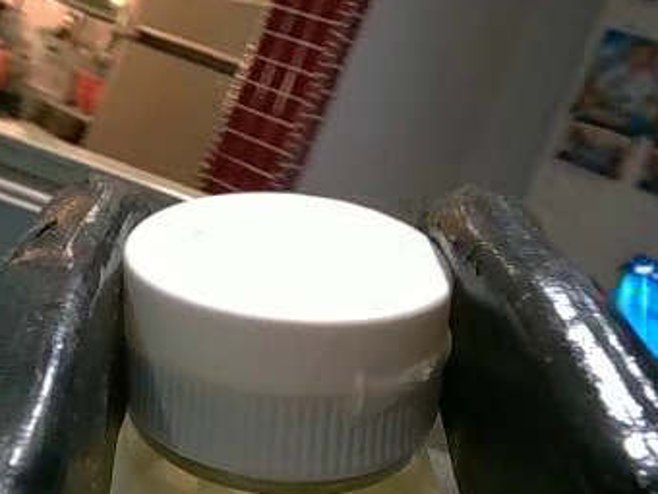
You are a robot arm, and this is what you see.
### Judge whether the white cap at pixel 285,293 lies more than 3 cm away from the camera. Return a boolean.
true

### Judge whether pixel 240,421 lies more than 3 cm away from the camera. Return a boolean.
true

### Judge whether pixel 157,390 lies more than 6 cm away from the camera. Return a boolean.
true

